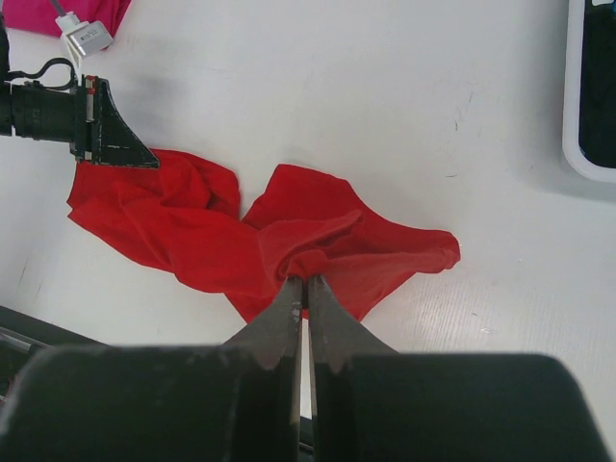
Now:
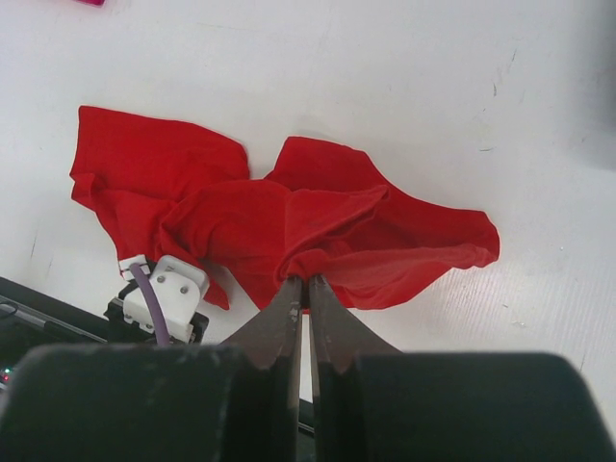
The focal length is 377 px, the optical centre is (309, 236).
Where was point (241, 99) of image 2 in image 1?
[233, 132]
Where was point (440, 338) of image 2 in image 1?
[417, 346]
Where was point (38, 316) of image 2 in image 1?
[22, 339]
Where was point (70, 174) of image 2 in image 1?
[67, 201]
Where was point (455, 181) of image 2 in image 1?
[426, 203]
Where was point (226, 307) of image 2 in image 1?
hidden
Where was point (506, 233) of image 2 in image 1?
[470, 248]
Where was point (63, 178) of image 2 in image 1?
[59, 203]
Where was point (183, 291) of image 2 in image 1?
moved
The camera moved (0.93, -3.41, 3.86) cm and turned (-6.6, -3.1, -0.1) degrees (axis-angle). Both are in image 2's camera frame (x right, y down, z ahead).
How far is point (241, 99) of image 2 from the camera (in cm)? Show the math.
Match in image 1: (233, 132)
Lens distortion: small
Without the rotation = (233, 132) rotated by (6.6, 3.1, 0.1) degrees = (252, 85)
Parallax in y = 85 − 99 = -14 px
Pixels from centre = 85 − 236 = -151 px
Depth = (focal length × move down − pixels from centre × move ahead) ÷ parallax = (377 × (-3.41) − (-151) × 3.86) ÷ (-14) = (-1285.57 − (-582.86)) ÷ (-14) = -702.71 ÷ (-14) = 50.2 cm
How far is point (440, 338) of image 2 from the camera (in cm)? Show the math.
Match in image 1: (417, 346)
Lens distortion: small
Without the rotation = (417, 346) rotated by (6.6, 3.1, 0.1) degrees = (436, 302)
Parallax in y = 302 − 338 = -36 px
Pixels from centre = 302 − 236 = 66 px
Depth = (focal length × move down − pixels from centre × move ahead) ÷ parallax = (377 × (-3.41) − 66 × 3.86) ÷ (-36) = (-1285.57 − 254.76) ÷ (-36) = -1540.33 ÷ (-36) = 42.8 cm
